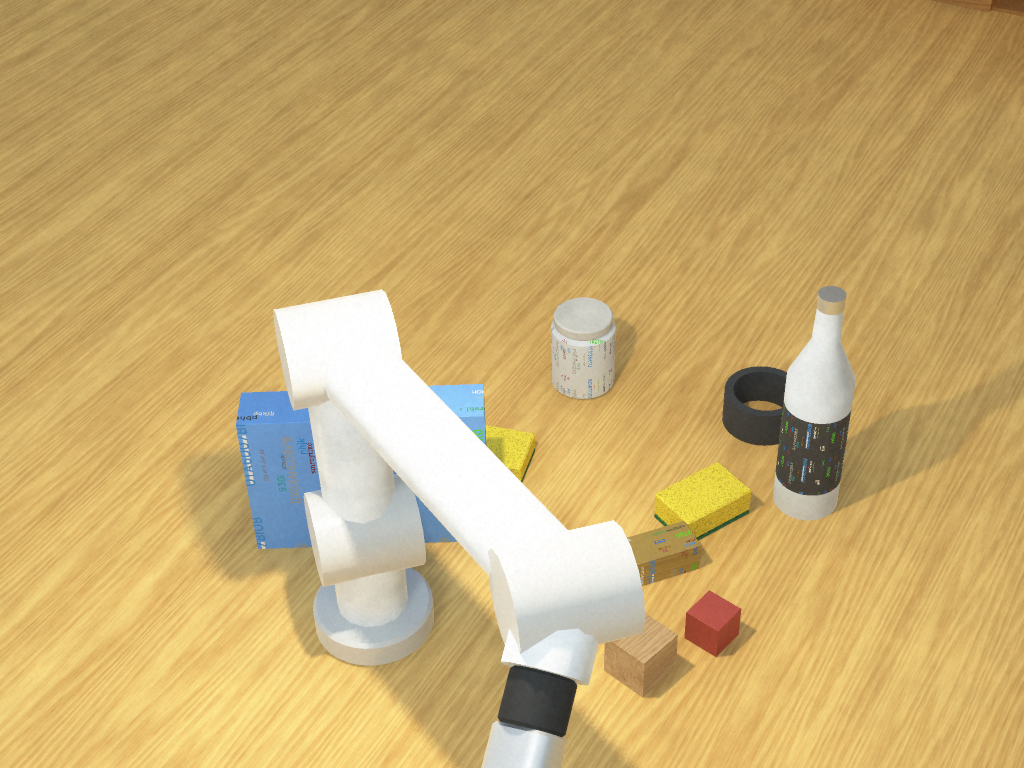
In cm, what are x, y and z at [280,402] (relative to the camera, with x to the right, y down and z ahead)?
(-25.5, 2.0, 171.2)

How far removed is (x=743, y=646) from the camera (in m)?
1.678

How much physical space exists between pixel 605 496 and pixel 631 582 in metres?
0.592

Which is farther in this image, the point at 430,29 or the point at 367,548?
the point at 430,29

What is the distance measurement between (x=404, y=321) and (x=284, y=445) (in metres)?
0.472

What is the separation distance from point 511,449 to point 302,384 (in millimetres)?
466

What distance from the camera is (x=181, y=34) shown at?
2825 millimetres

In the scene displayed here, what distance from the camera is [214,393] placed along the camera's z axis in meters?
2.030

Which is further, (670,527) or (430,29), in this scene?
(430,29)

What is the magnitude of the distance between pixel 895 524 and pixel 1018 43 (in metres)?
1.267

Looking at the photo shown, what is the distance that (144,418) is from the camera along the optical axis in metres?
1.994

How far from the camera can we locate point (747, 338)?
2.095 metres

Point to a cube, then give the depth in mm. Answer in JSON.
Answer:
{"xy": [642, 657], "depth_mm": 1599}

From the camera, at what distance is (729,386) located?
6.372ft

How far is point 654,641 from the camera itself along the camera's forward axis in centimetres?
161.5

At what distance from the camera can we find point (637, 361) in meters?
2.062

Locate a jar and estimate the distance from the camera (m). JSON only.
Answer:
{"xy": [583, 348], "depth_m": 1.943}

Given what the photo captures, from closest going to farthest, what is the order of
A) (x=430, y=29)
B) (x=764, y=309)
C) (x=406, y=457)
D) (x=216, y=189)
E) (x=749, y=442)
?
(x=406, y=457), (x=749, y=442), (x=764, y=309), (x=216, y=189), (x=430, y=29)

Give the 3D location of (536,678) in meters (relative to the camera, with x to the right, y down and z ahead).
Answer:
(0.020, 0.240, 1.264)
